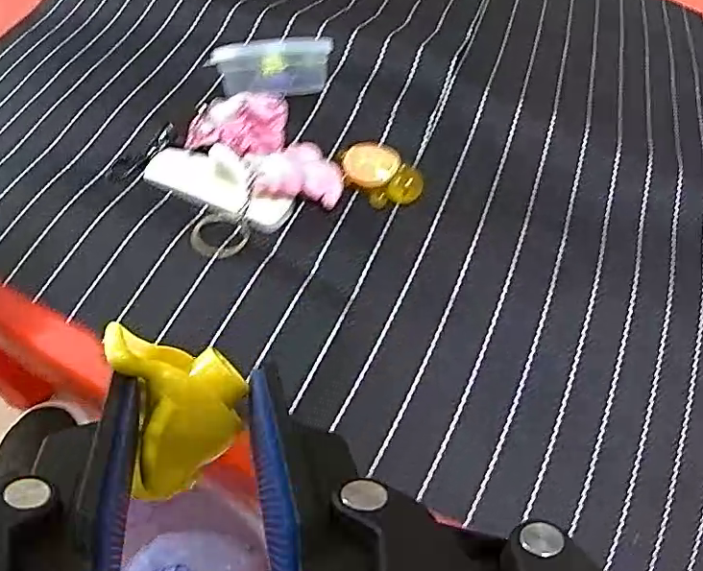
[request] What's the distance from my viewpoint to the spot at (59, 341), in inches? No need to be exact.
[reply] 9 in.
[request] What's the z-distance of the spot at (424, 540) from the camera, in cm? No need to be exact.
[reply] 8 cm.
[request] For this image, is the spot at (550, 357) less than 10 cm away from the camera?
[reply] No.
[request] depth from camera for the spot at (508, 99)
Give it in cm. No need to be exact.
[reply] 32 cm.
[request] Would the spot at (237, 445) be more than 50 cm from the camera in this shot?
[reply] No.
